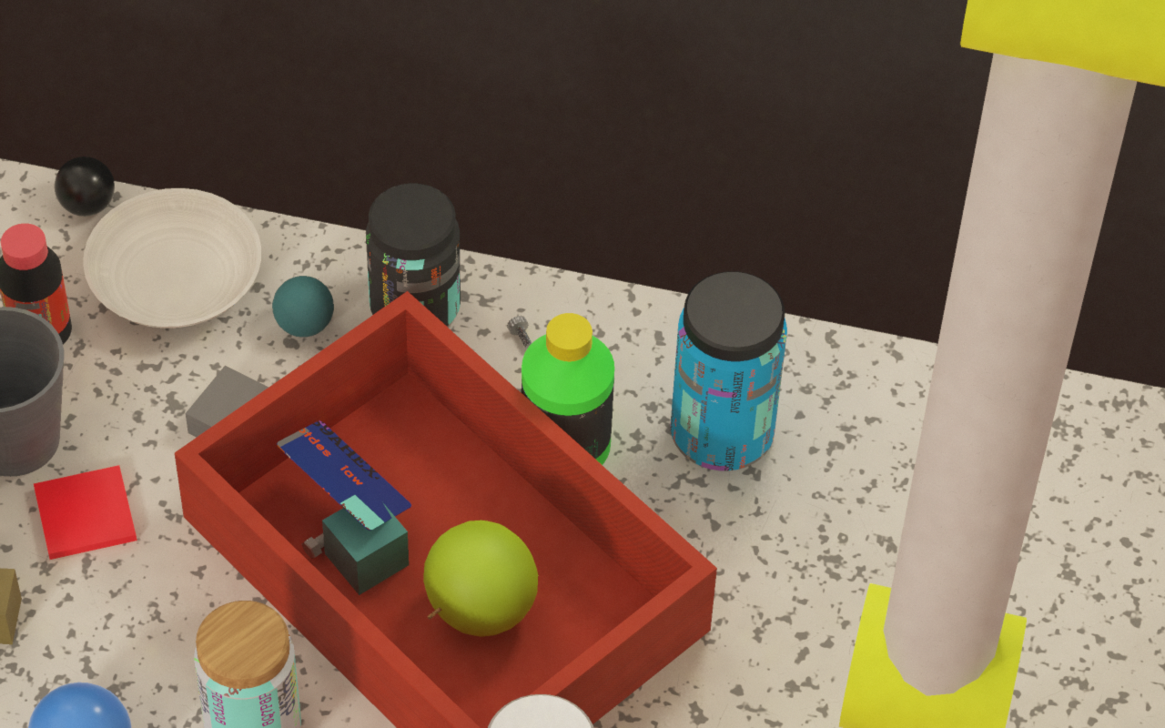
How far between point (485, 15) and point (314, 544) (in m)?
0.516

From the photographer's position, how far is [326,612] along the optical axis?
193.6 cm

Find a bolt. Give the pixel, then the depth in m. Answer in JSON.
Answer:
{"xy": [520, 329], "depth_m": 2.138}

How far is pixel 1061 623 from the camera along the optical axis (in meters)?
2.014

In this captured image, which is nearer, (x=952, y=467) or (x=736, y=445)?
(x=952, y=467)

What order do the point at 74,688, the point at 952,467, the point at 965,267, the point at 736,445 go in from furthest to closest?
the point at 736,445, the point at 74,688, the point at 952,467, the point at 965,267

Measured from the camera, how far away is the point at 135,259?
7.135 ft

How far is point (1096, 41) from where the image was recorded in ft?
4.221

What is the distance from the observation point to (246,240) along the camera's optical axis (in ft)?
7.113

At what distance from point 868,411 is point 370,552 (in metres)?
0.370

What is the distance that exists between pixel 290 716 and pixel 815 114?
699 mm

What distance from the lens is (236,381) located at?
82.25 inches

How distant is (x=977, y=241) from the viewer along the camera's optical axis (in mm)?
1431

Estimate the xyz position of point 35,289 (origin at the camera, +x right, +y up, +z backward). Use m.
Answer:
(-0.370, 0.050, -2.073)

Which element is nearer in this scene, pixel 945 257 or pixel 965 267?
pixel 965 267

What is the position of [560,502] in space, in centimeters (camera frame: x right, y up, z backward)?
(-1.5, -9.3, -204.7)

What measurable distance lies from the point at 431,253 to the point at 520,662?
0.288m

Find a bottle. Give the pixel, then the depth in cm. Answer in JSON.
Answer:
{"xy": [572, 381], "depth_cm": 200.0}

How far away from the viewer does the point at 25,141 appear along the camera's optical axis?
8.544 ft
